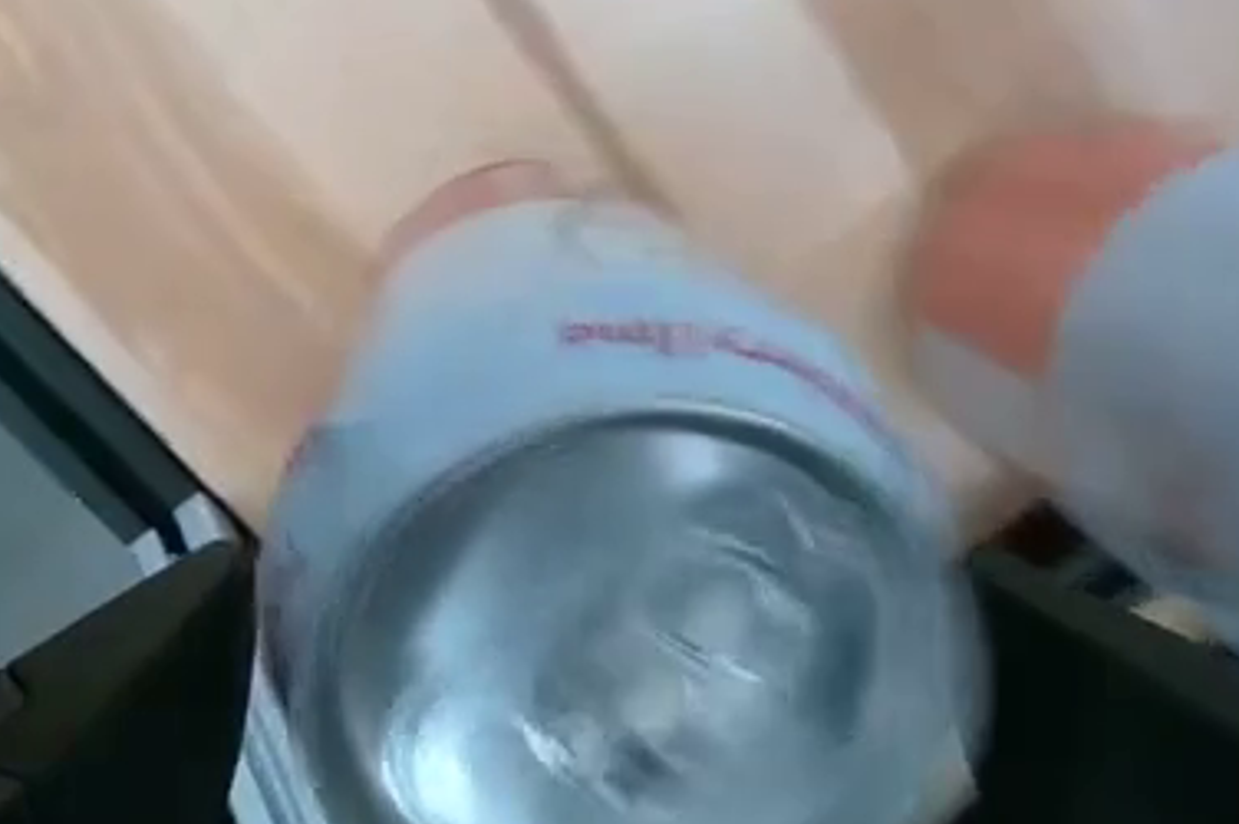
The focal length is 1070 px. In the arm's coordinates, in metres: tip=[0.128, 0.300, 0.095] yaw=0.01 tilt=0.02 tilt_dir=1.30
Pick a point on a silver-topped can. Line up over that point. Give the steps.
Silver-topped can: at (617, 634)
Spot straight below the gripper: (612, 589)
Error right in the picture: about -0.002 m
Error up in the picture: about 0.007 m, after correcting for the viewing angle (in raw pixels, the point is below the landing spot)
Picture right, in the arm's axes = (cos(yaw), sin(yaw)) = (cos(0.01), sin(0.01)) = (1.000, 0.010)
Picture up, in the arm's axes = (-sin(yaw), cos(yaw)) = (-0.010, 1.000)
Move = error right * picture right + error up * picture up = -0.002 * (1.000, 0.010) + 0.007 * (-0.010, 1.000) = (-0.002, 0.007) m
New position = tip + move = (0.128, 0.300) + (-0.002, 0.007) = (0.126, 0.307) m
Length of the move = sqrt((-0.002)^2 + 0.007^2) = 0.007 m
Lined up before the move (within 0.02 m)? 0.007 < 0.02, so yes
